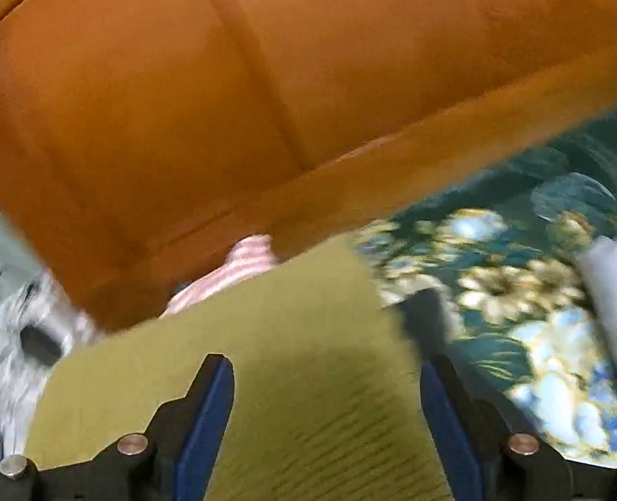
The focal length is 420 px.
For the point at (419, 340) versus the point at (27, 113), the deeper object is the point at (27, 113).
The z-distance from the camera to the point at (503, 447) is 70 mm.
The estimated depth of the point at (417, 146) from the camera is 565 mm.
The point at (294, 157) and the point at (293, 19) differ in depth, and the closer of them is the point at (293, 19).
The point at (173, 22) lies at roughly 394 mm from the camera.
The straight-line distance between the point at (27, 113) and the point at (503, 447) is 545 mm.
